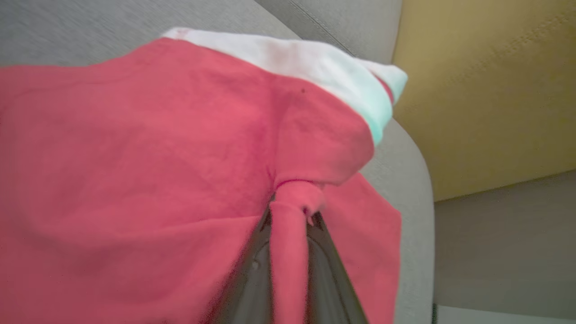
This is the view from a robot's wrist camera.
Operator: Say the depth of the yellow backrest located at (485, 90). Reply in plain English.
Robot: It's roughly 31.4 cm from the lens.
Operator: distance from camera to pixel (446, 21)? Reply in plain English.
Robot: Approximately 39.6 cm.
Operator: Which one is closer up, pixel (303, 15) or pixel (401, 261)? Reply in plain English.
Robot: Pixel (401, 261) is nearer the lens.
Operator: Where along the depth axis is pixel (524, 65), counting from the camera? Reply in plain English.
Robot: Depth: 27.3 cm.
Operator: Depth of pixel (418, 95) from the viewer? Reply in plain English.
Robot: The depth is 38.5 cm.
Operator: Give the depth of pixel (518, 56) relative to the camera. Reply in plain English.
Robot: 27.3 cm from the camera.
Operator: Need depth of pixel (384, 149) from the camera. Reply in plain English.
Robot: Approximately 30.1 cm.
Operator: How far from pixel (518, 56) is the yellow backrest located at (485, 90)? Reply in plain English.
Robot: ~5.3 cm
